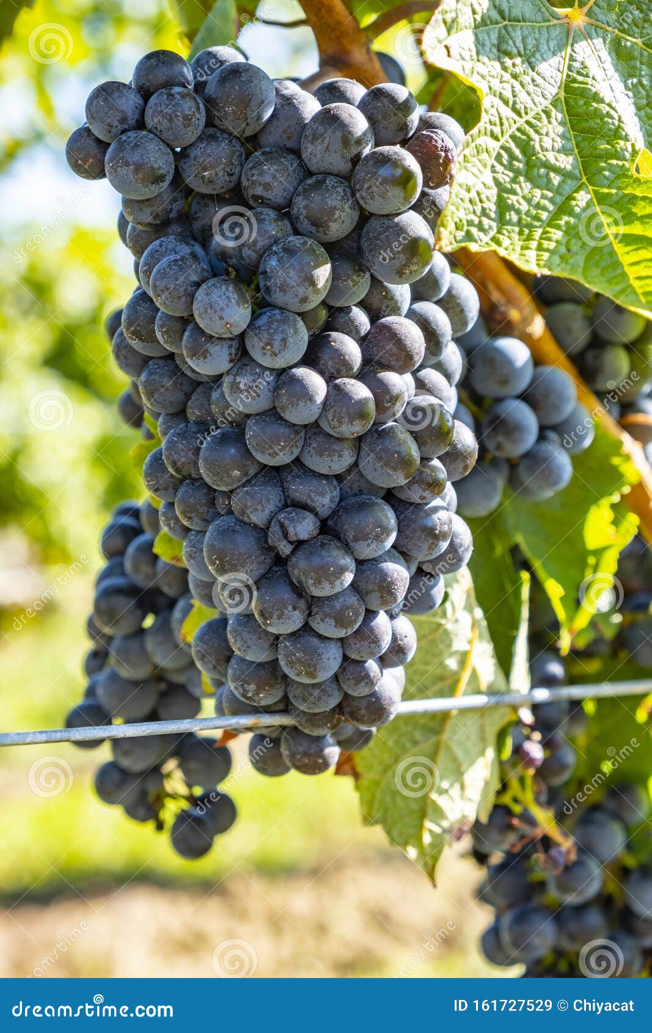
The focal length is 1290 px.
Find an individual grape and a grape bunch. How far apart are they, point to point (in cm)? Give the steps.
Individual grape: at (240, 98), depth ~ 29.7 cm
Grape bunch: at (289, 377), depth ~ 29.8 cm
Difference across the image ~ 6.5 cm
Depth difference = 29.8 - 29.7 = 0.1 cm
Straight-line distance = sqrt(difference across the image**2 + depth difference**2) = sqrt(6.5**2 + 0.1**2) = 6.5 cm
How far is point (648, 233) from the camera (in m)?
0.32
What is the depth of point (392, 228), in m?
0.30
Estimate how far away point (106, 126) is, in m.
0.30
